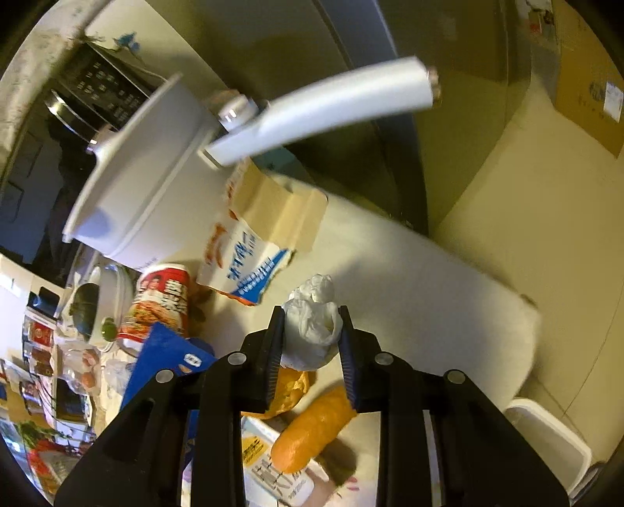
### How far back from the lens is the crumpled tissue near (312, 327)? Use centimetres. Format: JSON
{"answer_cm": 11.5}

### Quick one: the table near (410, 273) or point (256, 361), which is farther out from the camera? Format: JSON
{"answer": "table near (410, 273)"}

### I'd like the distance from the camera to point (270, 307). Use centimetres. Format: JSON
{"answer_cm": 21.8}

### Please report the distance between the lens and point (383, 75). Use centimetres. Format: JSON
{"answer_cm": 13.2}

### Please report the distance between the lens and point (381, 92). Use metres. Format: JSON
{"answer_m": 0.138}

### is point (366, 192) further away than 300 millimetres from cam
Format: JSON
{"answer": true}

